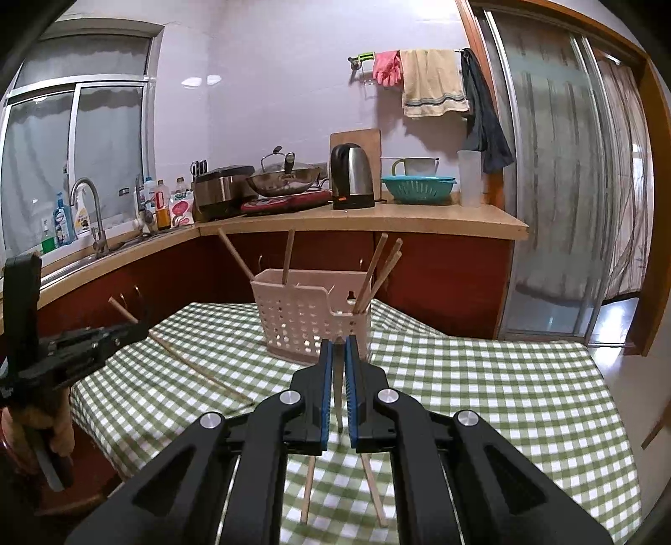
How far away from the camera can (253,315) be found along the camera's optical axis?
59.0 centimetres

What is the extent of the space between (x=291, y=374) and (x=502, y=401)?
0.328 metres

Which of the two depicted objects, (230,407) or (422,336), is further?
(422,336)

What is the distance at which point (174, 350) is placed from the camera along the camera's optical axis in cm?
45.8

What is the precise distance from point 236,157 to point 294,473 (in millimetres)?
1628

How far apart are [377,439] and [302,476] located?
239 mm

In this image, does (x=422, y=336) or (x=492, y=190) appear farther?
(x=492, y=190)

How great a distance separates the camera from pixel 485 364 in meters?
0.358

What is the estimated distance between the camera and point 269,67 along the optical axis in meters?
1.077

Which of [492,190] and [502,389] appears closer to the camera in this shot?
[502,389]

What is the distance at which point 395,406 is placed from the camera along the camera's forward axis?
0.221ft

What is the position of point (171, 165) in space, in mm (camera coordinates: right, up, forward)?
(-1020, 723, 1225)

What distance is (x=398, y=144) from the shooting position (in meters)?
1.036

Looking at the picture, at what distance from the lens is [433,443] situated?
0.052m

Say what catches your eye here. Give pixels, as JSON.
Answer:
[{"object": "sliding door", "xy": [558, 189]}]

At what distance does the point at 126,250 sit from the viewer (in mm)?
662

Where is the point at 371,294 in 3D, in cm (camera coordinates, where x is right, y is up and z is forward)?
(4.2, -1.4, 31.5)

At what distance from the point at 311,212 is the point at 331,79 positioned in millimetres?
806
